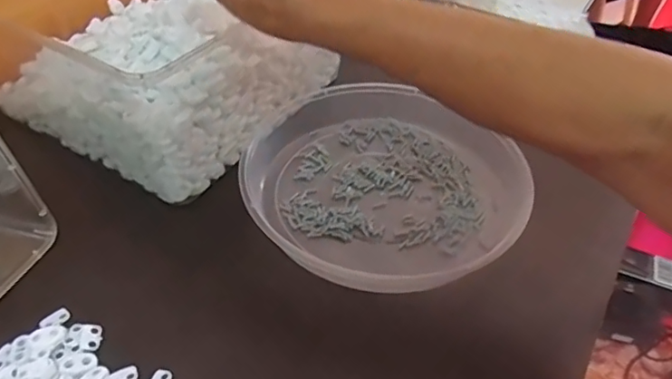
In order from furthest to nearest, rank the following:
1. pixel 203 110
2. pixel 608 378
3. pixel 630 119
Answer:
pixel 608 378 → pixel 203 110 → pixel 630 119

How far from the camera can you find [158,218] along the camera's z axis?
1.506ft

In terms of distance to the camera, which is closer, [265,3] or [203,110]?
[265,3]

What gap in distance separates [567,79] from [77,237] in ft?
1.23

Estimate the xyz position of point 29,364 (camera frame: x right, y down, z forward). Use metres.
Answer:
(-0.195, 0.111, 0.341)

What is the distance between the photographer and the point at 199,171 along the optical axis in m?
0.45

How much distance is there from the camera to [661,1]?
1.76 metres

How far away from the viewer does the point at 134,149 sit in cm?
42.3

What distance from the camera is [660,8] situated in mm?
1801

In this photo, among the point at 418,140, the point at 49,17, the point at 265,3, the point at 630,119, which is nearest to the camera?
the point at 630,119

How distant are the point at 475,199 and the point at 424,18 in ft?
0.67

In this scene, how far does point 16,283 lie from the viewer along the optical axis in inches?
15.64

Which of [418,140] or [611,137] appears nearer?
[611,137]

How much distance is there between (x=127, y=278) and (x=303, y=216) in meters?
0.15

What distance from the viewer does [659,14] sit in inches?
72.20

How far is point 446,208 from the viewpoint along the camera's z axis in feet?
1.50

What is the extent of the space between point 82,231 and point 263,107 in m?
0.18

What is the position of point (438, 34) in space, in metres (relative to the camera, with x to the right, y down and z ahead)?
(0.057, -0.086, 0.298)

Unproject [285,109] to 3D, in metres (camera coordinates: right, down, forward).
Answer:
(-0.050, -0.079, 0.530)

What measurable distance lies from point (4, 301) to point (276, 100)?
274mm

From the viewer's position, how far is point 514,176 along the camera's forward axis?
457 mm

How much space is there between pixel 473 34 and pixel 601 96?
74mm

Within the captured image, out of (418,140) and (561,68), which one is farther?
(418,140)
